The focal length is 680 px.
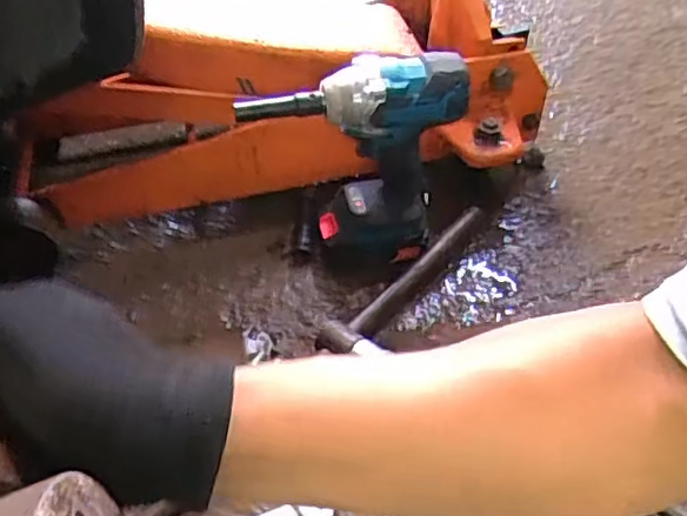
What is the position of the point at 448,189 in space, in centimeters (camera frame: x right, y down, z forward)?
(12.9, -8.4, 83.9)

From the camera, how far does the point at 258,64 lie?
0.70 metres

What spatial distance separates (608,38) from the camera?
1.04m

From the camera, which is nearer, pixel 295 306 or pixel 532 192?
pixel 295 306

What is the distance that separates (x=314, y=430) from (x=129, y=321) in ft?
1.58

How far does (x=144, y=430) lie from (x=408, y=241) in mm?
493

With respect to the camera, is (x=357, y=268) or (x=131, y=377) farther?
(x=357, y=268)

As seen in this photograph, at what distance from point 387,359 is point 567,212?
54.8 centimetres

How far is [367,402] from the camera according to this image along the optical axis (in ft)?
0.92

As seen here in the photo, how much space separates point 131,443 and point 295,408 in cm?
6.3

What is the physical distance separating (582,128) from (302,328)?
18.57 inches

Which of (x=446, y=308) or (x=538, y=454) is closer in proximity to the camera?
(x=538, y=454)

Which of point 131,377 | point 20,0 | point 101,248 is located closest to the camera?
point 131,377

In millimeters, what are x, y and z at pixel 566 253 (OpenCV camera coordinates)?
(243, -5, 745)

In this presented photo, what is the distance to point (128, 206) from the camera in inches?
30.22

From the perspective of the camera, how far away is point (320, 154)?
2.562ft

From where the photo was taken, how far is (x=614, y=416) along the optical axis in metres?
0.28

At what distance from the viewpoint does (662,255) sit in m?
0.73

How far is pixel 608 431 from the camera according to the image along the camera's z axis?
281mm

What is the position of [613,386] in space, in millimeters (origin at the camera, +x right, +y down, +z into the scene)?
(112, 53, 287)

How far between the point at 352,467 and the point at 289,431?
1.16 inches

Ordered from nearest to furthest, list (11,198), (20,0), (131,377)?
1. (131,377)
2. (20,0)
3. (11,198)

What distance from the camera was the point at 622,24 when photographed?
1059 mm
